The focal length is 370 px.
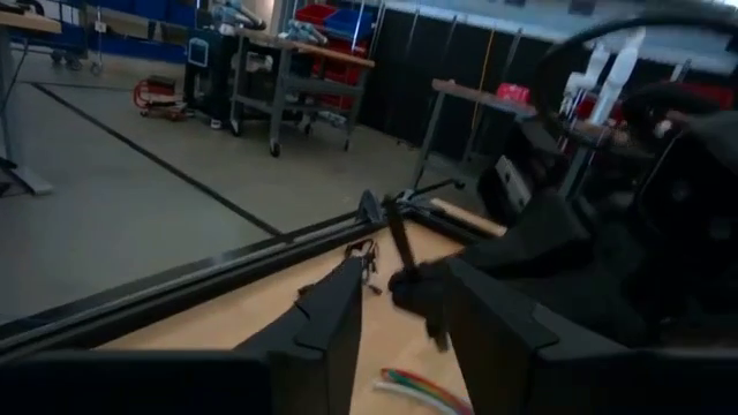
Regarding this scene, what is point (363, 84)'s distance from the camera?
414.3 centimetres

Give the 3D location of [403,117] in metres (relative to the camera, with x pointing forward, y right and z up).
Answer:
(4.591, 0.386, 1.153)

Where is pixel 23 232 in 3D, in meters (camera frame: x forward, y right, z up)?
(1.569, -1.477, -0.091)

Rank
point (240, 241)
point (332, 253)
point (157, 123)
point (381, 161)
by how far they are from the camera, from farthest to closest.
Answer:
1. point (381, 161)
2. point (157, 123)
3. point (240, 241)
4. point (332, 253)

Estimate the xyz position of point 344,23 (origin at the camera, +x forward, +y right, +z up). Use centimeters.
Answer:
(460.1, -33.9, 231.8)

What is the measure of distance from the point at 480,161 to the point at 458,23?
70.11 inches

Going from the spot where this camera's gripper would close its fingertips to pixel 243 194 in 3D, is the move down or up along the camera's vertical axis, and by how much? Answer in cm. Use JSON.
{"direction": "up", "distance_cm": 12.8}

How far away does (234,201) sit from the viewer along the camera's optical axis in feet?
7.624

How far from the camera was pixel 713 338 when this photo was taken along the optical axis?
13.8 cm

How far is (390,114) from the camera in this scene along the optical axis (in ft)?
15.294

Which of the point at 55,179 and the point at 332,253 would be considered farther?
the point at 55,179

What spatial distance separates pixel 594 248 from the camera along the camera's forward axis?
15.2cm

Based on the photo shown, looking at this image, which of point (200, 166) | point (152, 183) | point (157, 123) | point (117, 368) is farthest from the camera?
point (157, 123)

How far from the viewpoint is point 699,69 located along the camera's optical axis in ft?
11.011

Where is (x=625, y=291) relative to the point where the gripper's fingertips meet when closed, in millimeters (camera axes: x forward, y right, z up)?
(24, 82, -10)

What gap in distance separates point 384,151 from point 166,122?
91.39 inches

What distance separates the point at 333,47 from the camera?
180.51 inches

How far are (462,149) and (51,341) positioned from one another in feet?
12.413

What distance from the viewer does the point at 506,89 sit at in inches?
113.74

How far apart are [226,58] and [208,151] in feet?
3.513

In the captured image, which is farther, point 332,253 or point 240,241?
point 240,241

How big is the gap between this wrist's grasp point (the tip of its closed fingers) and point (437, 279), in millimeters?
37

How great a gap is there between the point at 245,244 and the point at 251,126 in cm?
254.7

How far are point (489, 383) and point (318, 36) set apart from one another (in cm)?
473.5

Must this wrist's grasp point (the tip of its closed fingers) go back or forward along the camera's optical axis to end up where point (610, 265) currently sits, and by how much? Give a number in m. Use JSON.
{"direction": "forward", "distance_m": 0.035}

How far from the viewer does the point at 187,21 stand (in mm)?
4885

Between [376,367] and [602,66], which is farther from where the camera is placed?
[602,66]
